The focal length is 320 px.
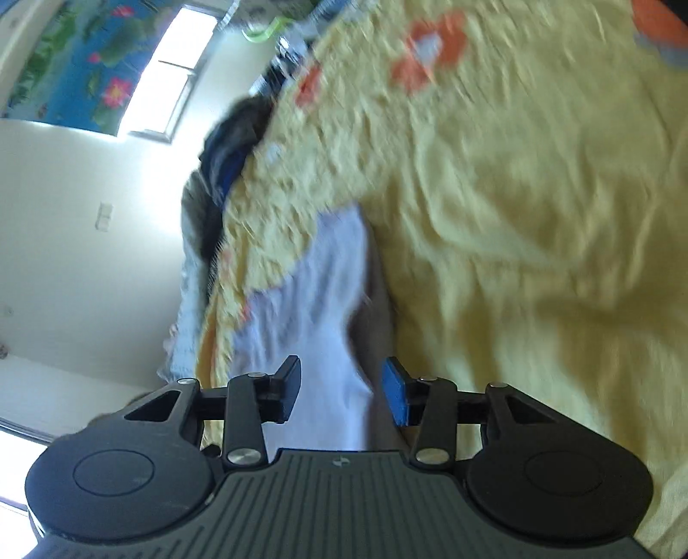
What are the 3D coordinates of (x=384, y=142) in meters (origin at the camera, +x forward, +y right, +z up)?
(0.243, 0.036, 0.119)

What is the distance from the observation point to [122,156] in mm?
1565

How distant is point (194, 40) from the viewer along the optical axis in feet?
5.035

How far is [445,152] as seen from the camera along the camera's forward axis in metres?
0.182

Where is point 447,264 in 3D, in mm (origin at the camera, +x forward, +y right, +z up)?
(169, 59, 13)

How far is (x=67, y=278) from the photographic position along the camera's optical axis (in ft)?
5.076

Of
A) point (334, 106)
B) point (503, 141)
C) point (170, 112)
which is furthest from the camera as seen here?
point (170, 112)

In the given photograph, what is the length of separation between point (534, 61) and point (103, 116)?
2.279 metres

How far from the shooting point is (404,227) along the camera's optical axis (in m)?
0.204

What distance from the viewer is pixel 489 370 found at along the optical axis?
0.438 ft

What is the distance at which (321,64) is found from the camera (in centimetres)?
44.6

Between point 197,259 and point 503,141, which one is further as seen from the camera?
point 197,259

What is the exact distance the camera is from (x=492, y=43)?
0.152 m

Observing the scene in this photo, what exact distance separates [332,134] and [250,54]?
2.092 m

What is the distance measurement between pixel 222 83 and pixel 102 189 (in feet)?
3.435

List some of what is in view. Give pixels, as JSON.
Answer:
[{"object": "window", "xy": [172, 73]}]

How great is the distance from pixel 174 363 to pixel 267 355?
967 millimetres

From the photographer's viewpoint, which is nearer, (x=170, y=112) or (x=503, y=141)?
(x=503, y=141)
